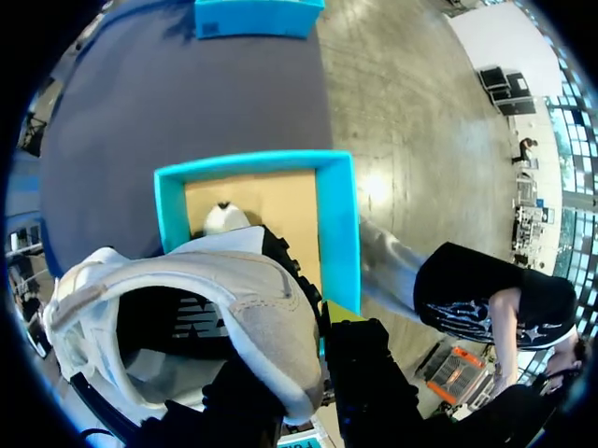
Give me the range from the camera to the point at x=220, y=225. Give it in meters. approximately 0.305 m
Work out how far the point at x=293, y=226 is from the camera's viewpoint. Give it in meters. approximately 0.418 m
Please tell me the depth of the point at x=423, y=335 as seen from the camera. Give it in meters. approximately 2.125 m
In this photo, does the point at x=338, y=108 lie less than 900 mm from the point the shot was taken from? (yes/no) no
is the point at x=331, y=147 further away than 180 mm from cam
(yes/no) yes
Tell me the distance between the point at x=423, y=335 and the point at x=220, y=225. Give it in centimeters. approximately 290.8 cm
